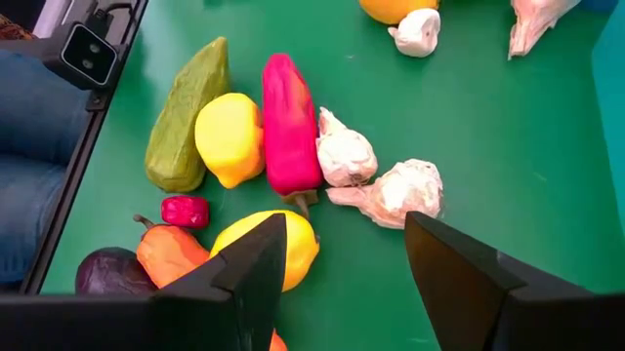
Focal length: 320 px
In the photo, the red pepper appears, relative to the cucumber, more to the right.
For the lemon at pixel [229, 137] to end up where the cucumber at pixel [181, 117] is, the camera-frame move is 4.2 centimeters left, 1.8 centimeters up and 2.4 centimeters forward.
